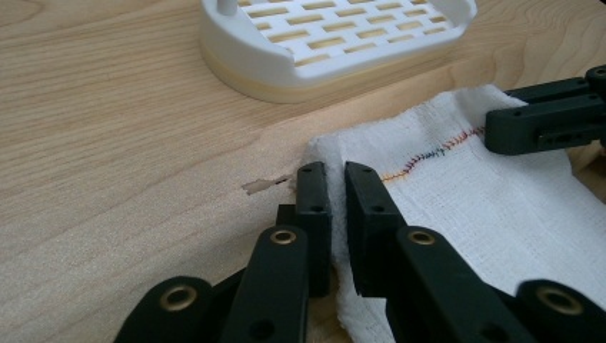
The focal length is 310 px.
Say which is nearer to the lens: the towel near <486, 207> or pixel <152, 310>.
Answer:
Pixel <152, 310>, by the look of it.
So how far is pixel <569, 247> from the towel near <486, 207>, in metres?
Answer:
Around 0.036 metres, point to point.
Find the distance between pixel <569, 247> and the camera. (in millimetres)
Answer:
Its depth is about 119 millimetres.
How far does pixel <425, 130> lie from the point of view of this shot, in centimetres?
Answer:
About 13.9 centimetres from the camera.
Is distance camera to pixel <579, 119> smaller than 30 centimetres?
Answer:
yes
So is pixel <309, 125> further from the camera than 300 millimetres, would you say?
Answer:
no
